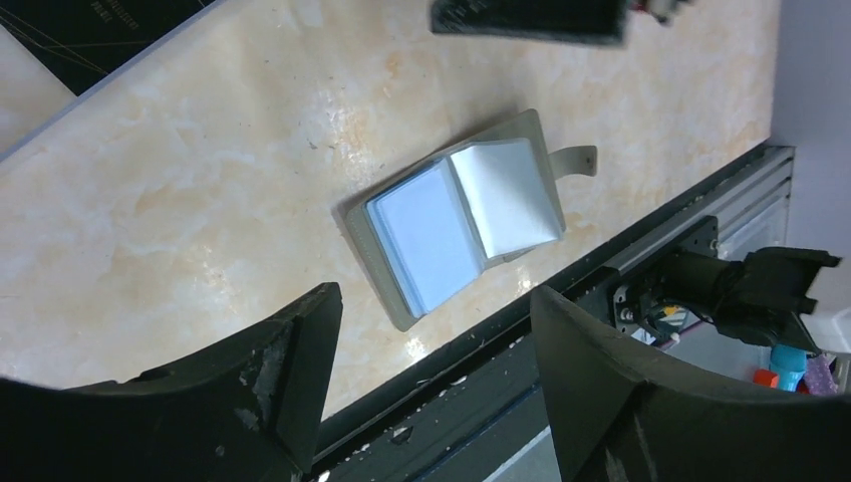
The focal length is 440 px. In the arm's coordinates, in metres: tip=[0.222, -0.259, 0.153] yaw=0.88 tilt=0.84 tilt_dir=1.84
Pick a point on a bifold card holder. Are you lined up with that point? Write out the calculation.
Bifold card holder: at (453, 218)
Going straight down, the gripper lands at: (308, 230)
Offset right in the picture ≈ 0.099 m
Offset up in the picture ≈ 0.001 m
Picture right, in the arm's axes = (cos(yaw), sin(yaw)) = (cos(0.88), sin(0.88)) = (0.637, 0.771)
Picture up, in the arm's axes = (-sin(yaw), cos(yaw)) = (-0.771, 0.637)
Move = offset right * picture right + offset up * picture up = 0.099 * (0.637, 0.771) + 0.001 * (-0.771, 0.637) = (0.062, 0.077) m
New position = tip + move = (0.222, -0.259) + (0.062, 0.077) = (0.284, -0.182) m
Length of the move = sqrt(0.062^2 + 0.077^2) = 0.099 m
Lined up (within 0.02 m)? 0.099 >= 0.02, so no
